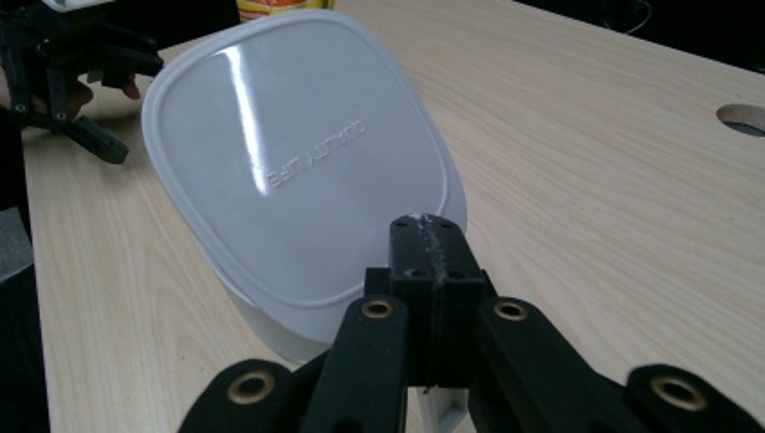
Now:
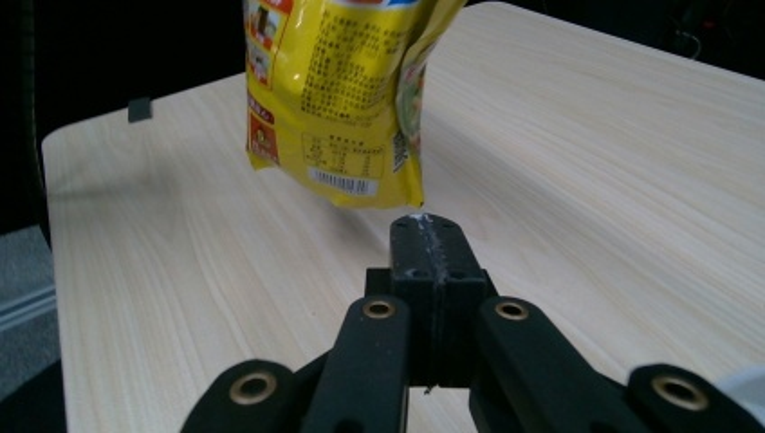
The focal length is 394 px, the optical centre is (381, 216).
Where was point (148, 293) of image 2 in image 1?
[94, 190]
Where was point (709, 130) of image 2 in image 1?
[540, 66]
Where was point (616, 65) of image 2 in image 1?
[492, 21]
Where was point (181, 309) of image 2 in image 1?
[115, 197]
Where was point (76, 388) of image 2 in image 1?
[41, 242]
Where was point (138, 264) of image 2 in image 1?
[88, 174]
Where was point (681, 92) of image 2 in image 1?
[533, 39]
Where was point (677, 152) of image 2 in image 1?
[507, 82]
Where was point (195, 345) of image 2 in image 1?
[122, 216]
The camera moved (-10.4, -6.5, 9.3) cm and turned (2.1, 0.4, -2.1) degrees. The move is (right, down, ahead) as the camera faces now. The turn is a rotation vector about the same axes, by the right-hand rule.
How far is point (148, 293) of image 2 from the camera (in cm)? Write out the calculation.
In image 1: (94, 190)
Lens distortion: small
Corrected for the turn = (94, 190) rotated by (-2.1, -0.4, 2.1) degrees = (91, 194)
Shift in y = 194 - 293 = -99 px
Pixels from centre = 194 - 216 = -22 px
Depth = (focal length * move down - pixels from centre * move ahead) / shift = (394 * (-6.5) - (-22) * 9.3) / (-99) = (-2561 - (-204.6)) / (-99) = -2356.4 / (-99) = 23.8 cm
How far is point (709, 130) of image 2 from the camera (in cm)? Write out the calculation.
In image 1: (540, 66)
Lens distortion: small
Corrected for the turn = (540, 66) rotated by (-2.1, -0.4, 2.1) degrees = (540, 88)
Shift in x = 540 - 709 = -169 px
Pixels from centre = 540 - 381 = 159 px
Depth = (focal length * move right - pixels from centre * move ahead) / shift = (394 * (-10.4) - 159 * 9.3) / (-169) = (-4097.6 - 1478.7) / (-169) = -5576.3 / (-169) = 33.0 cm
